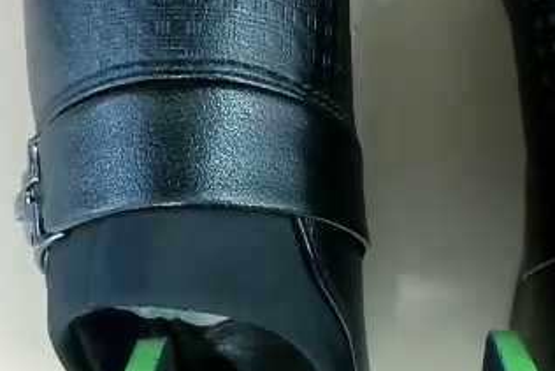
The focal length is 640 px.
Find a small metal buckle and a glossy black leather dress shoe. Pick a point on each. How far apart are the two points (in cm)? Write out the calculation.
Small metal buckle: pixel (27, 204), depth ~ 12.3 cm
Glossy black leather dress shoe: pixel (194, 206), depth ~ 10.6 cm
Gap across the image ~ 3.9 cm
Depth gap = 12.3 - 10.6 = 1.7 cm
Distance = sqrt(gap across the image**2 + depth gap**2) = sqrt(3.9**2 + 1.7**2) = 4.3 cm
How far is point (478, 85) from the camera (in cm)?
18.9
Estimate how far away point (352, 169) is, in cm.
12.9
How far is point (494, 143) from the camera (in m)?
0.197
